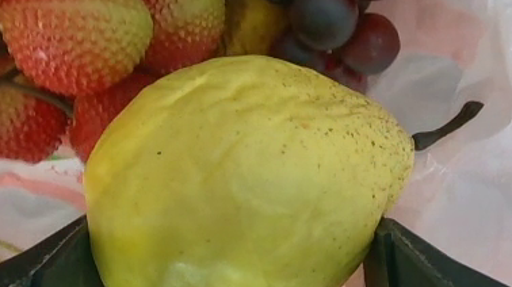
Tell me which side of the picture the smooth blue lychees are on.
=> They're bumpy and red, at upper left
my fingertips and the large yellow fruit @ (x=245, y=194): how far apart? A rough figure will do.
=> About 41 mm from the large yellow fruit @ (x=245, y=194).
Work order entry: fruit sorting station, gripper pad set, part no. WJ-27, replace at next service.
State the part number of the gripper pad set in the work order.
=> WJ-27
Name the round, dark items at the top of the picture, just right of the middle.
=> Dark grapes
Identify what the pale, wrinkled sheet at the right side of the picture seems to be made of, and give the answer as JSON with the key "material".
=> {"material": "thin plastic"}
